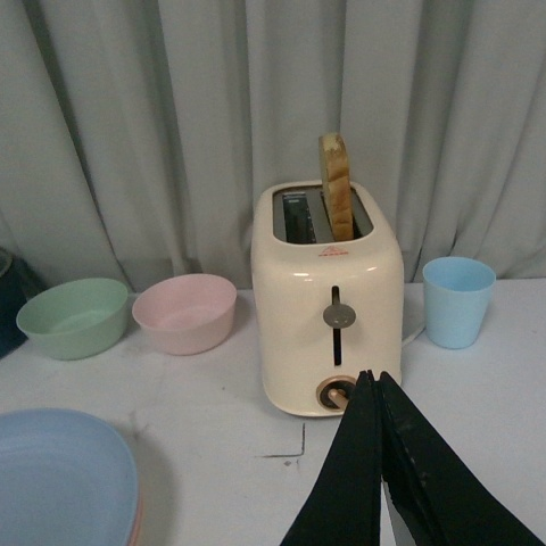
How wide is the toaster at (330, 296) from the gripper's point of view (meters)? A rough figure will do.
0.12 m
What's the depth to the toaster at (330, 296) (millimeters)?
349 mm
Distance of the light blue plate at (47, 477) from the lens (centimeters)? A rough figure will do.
38 cm
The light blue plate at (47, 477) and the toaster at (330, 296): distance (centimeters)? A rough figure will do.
28 cm
